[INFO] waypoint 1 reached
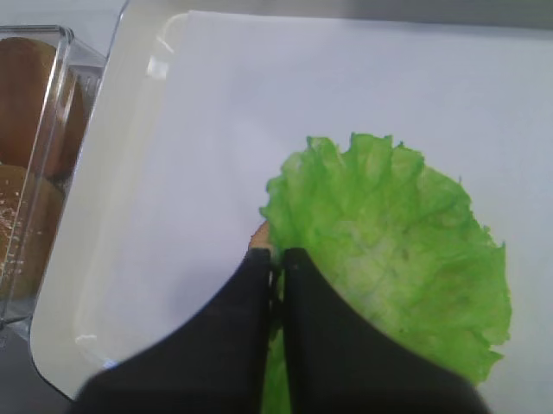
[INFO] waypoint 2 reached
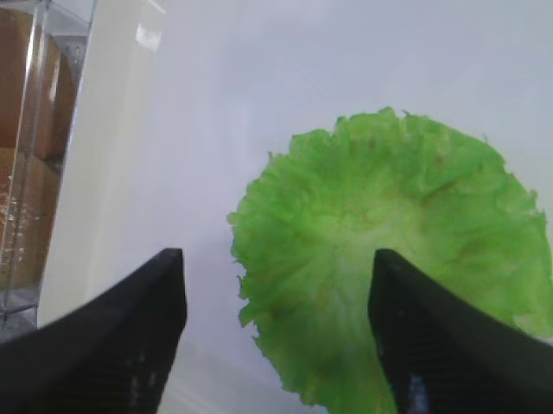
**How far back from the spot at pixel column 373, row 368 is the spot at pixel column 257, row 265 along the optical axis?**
0.9 in behind.

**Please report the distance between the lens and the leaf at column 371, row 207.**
It's about 6.4 in away.

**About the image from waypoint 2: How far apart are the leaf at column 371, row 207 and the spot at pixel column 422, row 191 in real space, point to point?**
I get 0.8 in.

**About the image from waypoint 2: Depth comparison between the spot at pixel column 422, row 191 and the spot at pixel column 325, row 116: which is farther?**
Looks like the spot at pixel column 325, row 116.

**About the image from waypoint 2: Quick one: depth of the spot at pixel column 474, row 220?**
It's 5.6 in away.

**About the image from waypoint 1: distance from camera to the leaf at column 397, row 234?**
6.0 in.

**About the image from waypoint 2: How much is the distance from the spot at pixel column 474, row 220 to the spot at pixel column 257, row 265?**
Roughly 3.4 in in a straight line.

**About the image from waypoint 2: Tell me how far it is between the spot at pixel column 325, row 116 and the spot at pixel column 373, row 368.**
About 4.3 in.

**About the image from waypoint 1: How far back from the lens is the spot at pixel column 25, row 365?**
It's about 11.5 in away.

